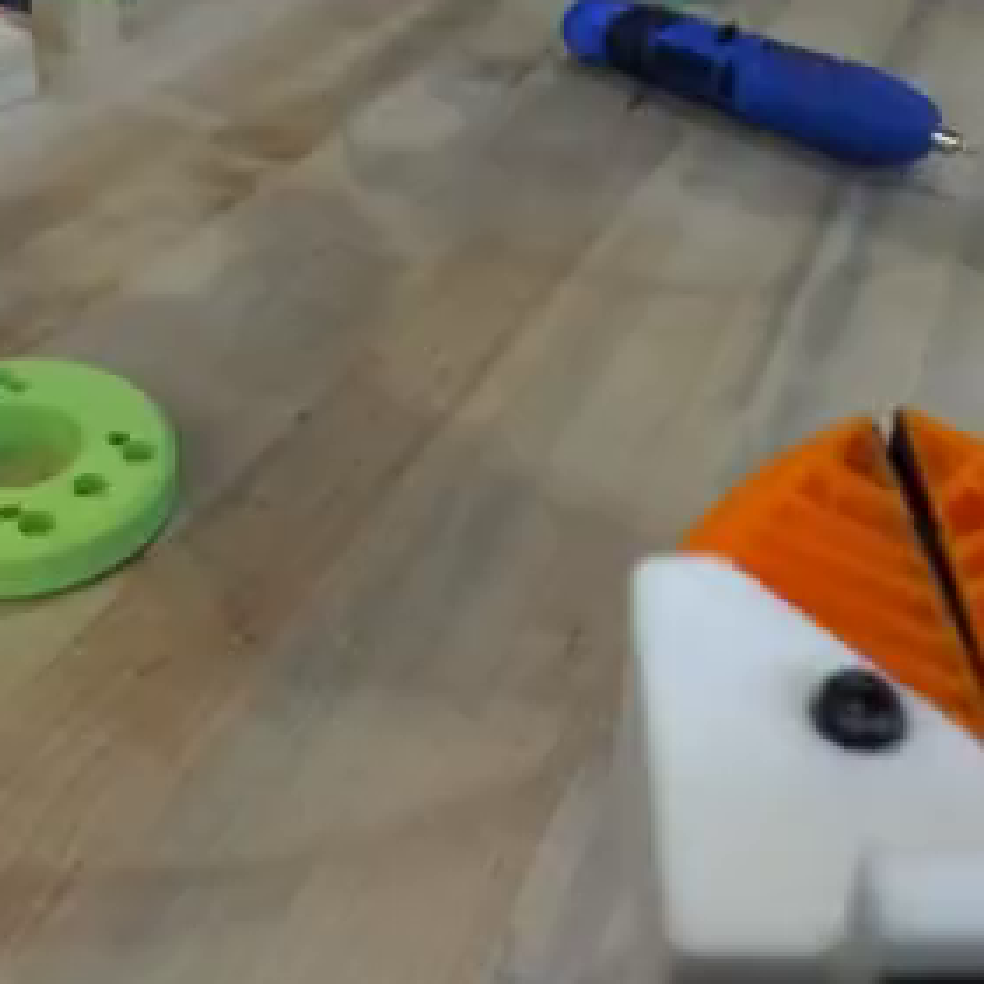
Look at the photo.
[INFO] range to the blue screwdriver (centimetres): 64.8
[INFO] object width the blue screwdriver (centimetres): 4.2
[INFO] the blue screwdriver measured length (centimetres): 21.0
